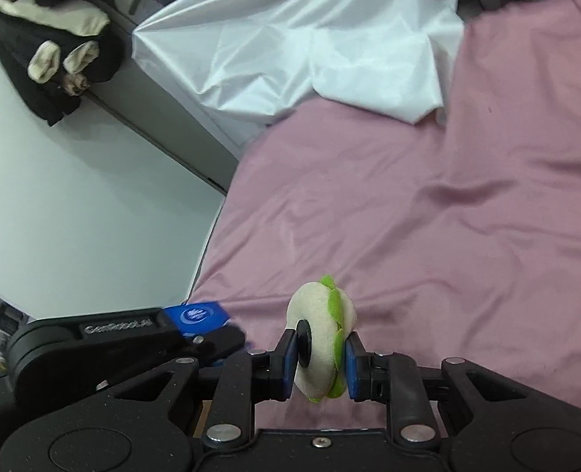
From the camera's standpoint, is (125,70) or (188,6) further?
(125,70)

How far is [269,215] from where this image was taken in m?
0.40

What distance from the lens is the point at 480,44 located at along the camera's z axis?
26.3 cm

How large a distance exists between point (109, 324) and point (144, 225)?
1341 mm

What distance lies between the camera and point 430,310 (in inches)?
7.49

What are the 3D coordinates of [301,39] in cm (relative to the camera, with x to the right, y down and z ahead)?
(1.2, -35.7, 52.4)

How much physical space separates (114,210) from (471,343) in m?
1.39

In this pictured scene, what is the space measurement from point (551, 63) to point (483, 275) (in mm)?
202

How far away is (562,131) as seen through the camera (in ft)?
0.54

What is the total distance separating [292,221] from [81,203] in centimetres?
117.1

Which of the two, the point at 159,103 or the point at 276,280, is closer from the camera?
the point at 276,280

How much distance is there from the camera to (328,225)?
0.31 metres

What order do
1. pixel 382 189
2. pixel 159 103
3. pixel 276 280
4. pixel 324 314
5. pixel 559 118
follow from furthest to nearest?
1. pixel 159 103
2. pixel 276 280
3. pixel 382 189
4. pixel 559 118
5. pixel 324 314

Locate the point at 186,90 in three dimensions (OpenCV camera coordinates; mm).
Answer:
(-197, -271, 555)

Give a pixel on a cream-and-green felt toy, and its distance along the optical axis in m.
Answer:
(319, 338), 0.126 m

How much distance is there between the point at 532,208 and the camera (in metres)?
0.17

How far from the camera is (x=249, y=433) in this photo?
0.06m

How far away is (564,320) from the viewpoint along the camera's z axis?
0.12m
